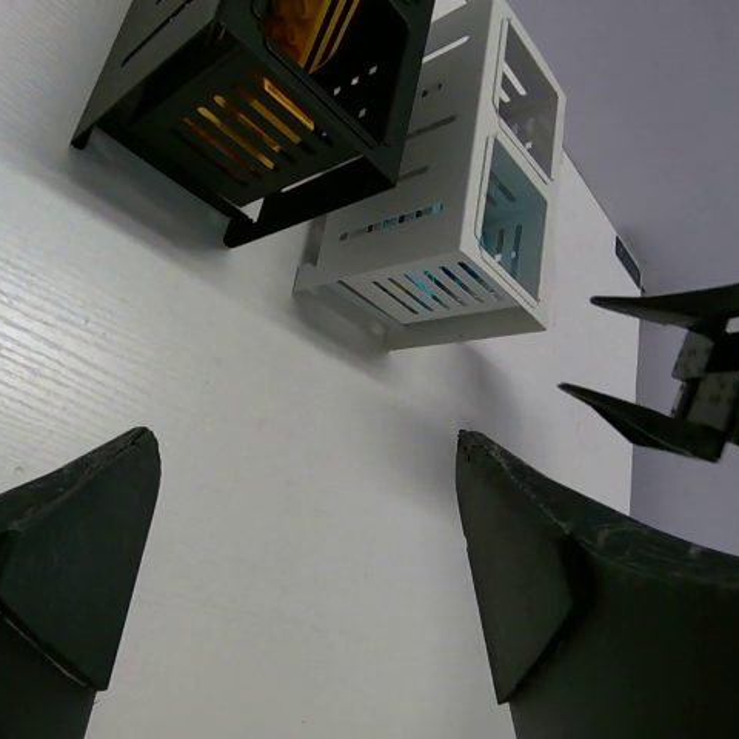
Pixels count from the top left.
Operator: gripper pushed 10 inches where it points... still short of the white container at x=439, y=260?
Robot: no
Operator: Left or right of the claw is the white container? Answer in a sentence.
Robot: Aligning the TCP with the white container requires a shift to the right.
